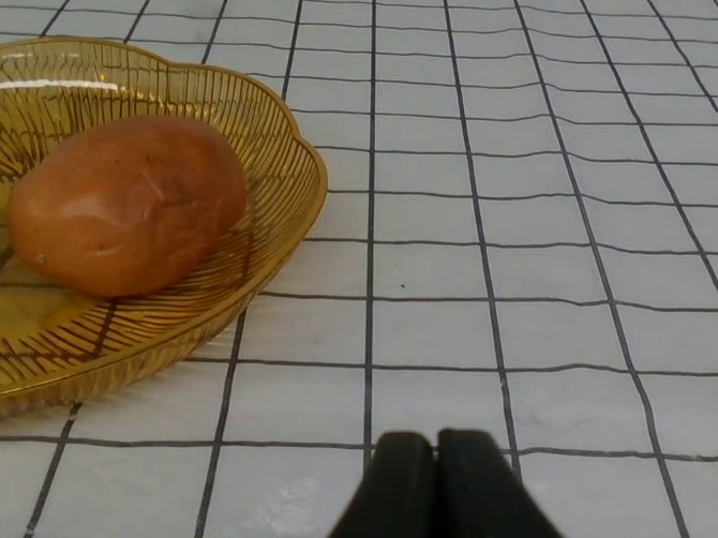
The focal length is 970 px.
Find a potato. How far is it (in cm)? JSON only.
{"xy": [129, 203], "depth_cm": 33.2}
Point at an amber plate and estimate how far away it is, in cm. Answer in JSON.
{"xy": [4, 347], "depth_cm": 34.4}
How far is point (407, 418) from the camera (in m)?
0.326
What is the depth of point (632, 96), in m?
0.540
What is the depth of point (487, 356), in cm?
35.5
